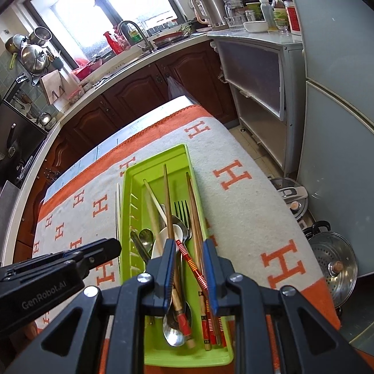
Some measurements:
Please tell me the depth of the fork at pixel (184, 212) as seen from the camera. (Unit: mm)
253
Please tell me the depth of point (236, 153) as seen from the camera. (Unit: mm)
287
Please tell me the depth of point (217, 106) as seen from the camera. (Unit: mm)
1127
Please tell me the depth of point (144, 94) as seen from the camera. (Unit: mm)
956
